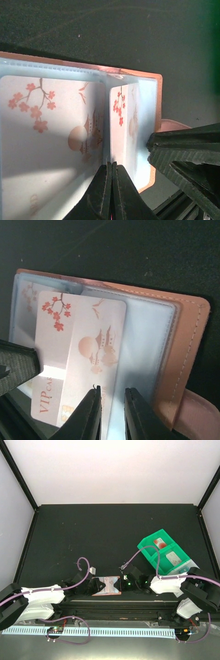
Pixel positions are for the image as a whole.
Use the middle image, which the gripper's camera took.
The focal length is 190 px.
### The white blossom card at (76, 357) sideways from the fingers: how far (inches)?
0.8 inches left

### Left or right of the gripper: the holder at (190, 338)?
Right

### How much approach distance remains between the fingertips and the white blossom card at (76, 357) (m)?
Around 0.017 meters

